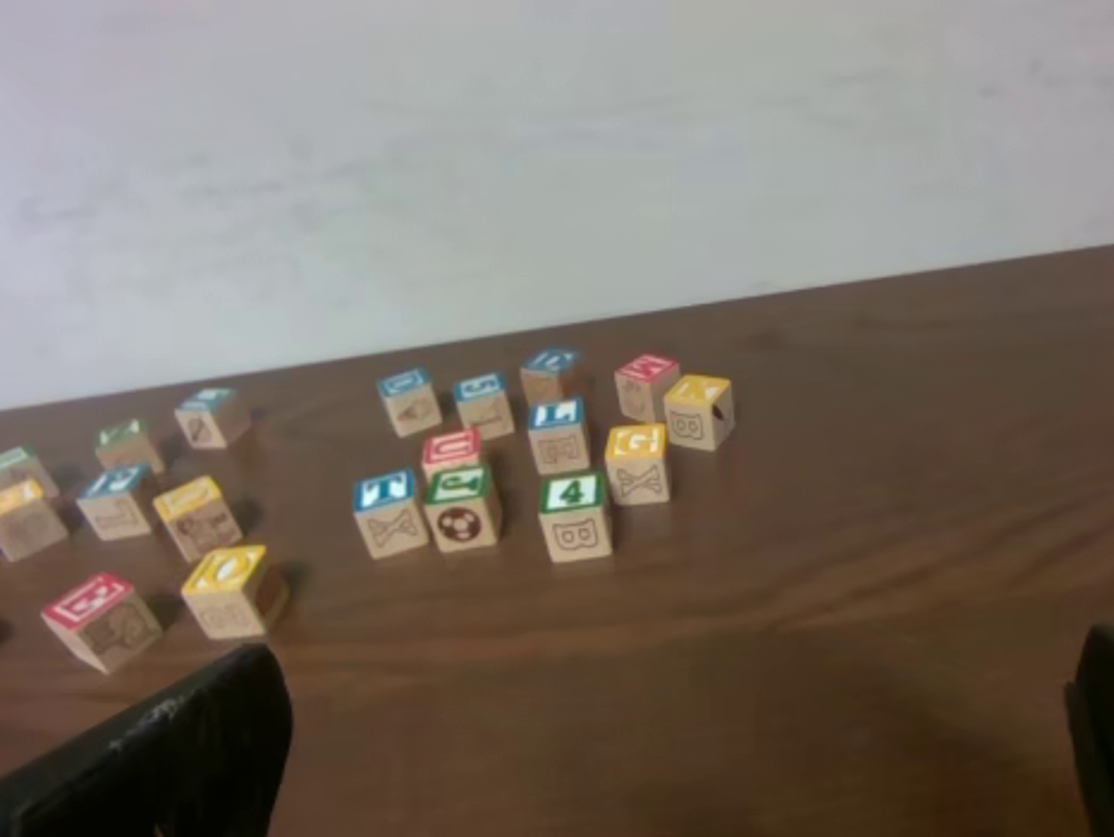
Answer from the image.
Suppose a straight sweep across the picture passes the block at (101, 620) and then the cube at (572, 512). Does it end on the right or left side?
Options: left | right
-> right
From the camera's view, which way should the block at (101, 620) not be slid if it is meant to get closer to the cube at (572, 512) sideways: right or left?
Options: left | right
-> left
